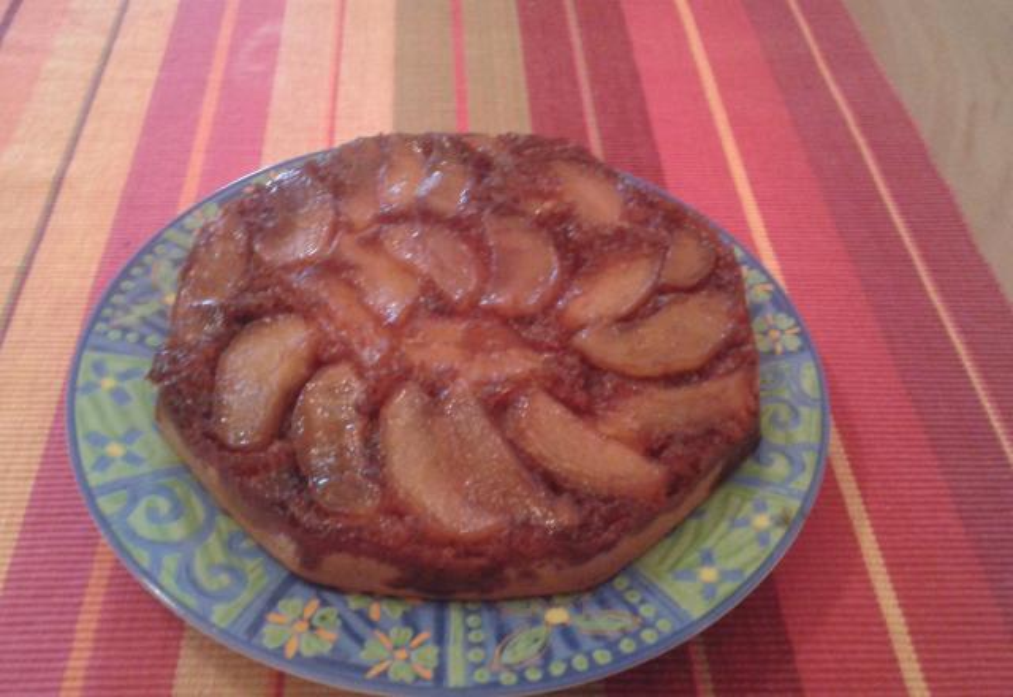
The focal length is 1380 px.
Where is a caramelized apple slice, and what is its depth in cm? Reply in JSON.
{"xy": [580, 450], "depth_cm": 51.0}
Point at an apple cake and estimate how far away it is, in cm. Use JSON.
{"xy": [459, 366], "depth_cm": 52.9}
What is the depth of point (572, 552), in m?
0.490
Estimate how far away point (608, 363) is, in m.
0.538
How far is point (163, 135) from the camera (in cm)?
71.4
